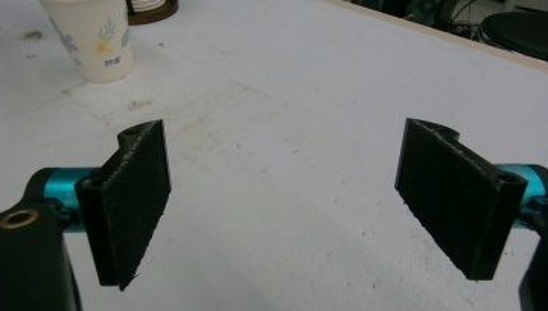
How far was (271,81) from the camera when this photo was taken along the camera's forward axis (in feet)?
1.064

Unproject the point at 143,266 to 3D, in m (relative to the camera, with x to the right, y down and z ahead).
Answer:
(-0.074, 0.063, 0.183)

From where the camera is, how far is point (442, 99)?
315mm

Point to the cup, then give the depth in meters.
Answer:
(87, 23), 0.268 meters

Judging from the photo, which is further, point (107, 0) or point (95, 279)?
point (107, 0)

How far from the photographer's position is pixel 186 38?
38.5 centimetres

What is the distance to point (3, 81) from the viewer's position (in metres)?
0.307

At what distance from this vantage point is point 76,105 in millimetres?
285

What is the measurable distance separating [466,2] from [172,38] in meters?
1.891

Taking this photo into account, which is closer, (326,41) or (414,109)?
(414,109)

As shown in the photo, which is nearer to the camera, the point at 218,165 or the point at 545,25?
the point at 218,165

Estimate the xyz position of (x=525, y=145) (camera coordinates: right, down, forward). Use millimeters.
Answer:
(201, -8, 274)

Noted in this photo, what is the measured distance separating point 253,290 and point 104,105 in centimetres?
21.3

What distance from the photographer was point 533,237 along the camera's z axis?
212mm

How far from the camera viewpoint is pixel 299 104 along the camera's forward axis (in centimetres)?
30.0

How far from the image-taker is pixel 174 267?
18.3 centimetres

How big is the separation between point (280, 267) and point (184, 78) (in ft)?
0.705

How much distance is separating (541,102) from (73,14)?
420 millimetres
